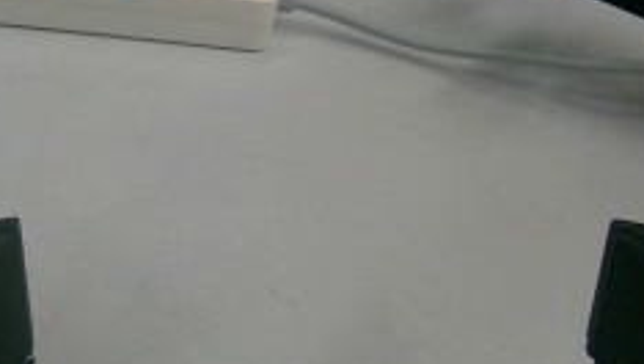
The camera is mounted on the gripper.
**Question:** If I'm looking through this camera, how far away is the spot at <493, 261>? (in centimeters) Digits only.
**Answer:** 24.1

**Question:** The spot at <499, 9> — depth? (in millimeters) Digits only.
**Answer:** 456

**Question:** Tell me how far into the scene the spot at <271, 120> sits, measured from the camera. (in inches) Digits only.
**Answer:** 10.5

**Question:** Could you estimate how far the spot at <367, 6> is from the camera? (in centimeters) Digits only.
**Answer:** 39.3

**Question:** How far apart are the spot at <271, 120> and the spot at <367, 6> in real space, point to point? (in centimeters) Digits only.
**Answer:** 16.0

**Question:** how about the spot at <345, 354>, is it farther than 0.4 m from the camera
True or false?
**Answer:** false

